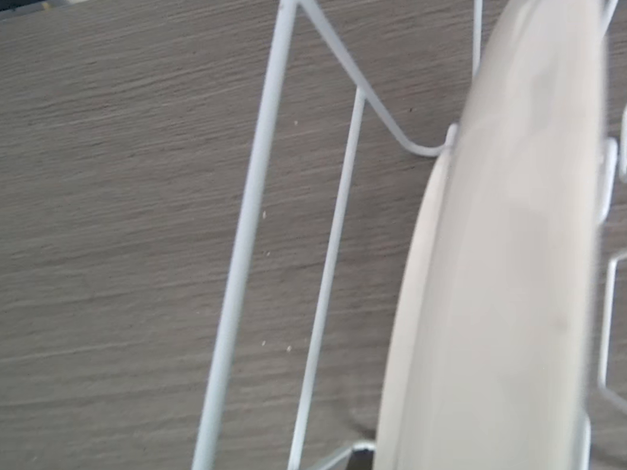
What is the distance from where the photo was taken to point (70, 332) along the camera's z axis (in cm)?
26.9

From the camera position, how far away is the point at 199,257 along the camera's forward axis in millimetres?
249

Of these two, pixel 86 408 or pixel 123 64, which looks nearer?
pixel 86 408

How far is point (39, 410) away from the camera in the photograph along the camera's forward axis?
0.872 feet

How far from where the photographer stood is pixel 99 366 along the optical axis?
0.26m

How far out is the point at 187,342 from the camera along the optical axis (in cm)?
24.2

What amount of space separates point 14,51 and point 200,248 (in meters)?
0.20

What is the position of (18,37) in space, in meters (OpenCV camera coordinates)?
(-0.201, -0.129, 0.329)

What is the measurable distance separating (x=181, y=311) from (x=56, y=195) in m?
0.12

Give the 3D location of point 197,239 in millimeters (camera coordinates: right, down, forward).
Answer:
(-65, 3, 252)

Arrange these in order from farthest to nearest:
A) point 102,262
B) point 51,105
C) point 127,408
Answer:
point 51,105, point 102,262, point 127,408

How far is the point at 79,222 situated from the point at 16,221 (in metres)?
0.05

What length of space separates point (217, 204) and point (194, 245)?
0.086ft

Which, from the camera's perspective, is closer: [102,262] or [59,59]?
[102,262]

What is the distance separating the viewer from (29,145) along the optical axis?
0.31m

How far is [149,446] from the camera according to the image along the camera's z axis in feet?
0.78

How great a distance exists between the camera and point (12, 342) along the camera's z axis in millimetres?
281

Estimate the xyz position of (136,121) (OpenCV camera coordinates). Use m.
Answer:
(-0.108, -0.067, 0.282)

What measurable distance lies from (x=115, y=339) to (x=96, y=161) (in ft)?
0.35

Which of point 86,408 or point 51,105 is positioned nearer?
point 86,408

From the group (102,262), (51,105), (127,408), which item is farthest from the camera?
(51,105)

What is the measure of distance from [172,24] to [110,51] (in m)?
0.05

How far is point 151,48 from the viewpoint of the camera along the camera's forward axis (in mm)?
289
